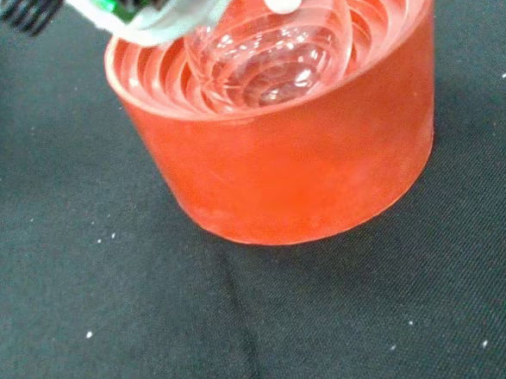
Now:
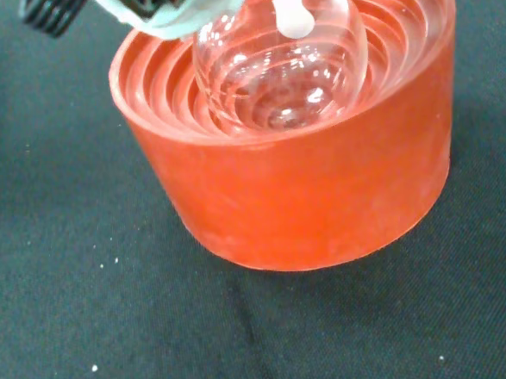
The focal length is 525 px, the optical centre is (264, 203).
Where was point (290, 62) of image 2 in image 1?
[279, 45]
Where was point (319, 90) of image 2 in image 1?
[306, 71]
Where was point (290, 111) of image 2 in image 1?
[279, 92]
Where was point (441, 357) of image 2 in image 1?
[411, 322]
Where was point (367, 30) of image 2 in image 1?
[352, 11]
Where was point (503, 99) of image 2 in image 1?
[489, 80]
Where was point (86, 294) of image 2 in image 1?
[84, 266]
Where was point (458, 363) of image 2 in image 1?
[426, 328]
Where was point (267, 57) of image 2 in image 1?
[256, 40]
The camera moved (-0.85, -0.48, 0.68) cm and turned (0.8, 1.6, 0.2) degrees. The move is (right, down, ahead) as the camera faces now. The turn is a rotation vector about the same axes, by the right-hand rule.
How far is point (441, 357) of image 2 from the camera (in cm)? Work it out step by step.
In image 1: (411, 322)
Lens distortion: small
Without the rotation = (411, 322) rotated by (-0.8, -1.6, -0.2) degrees = (396, 328)
Shift in x = 396 − 441 = -45 px
Pixels from centre = 396 − 264 = 132 px
Depth = (focal length × move right − pixels from centre × move ahead) / shift = (525 × (-0.85) − 132 × 0.68) / (-45) = (-446.25 − 89.76) / (-45) = -536.01 / (-45) = 11.9 cm
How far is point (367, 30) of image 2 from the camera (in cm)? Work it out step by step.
In image 1: (352, 11)
Lens distortion: small
Without the rotation = (352, 11) rotated by (-0.8, -1.6, -0.2) degrees = (336, 20)
Shift in x = 336 − 367 = -31 px
Pixels from centre = 336 − 264 = 72 px
Depth = (focal length × move right − pixels from centre × move ahead) / shift = (525 × (-0.85) − 72 × 0.68) / (-31) = (-446.25 − 48.96) / (-31) = -495.21 / (-31) = 16.0 cm
